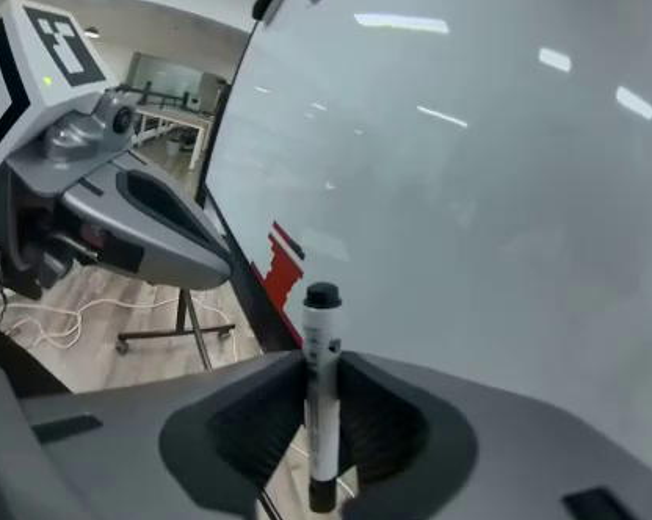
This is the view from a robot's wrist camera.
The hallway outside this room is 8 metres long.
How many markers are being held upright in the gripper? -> Just one
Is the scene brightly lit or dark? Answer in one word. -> Bright
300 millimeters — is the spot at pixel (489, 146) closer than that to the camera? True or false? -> True
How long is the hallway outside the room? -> The hallway is 8 metres long.
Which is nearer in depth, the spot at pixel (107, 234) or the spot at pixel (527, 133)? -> spot at pixel (107, 234)
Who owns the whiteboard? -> Can't tell from the photo
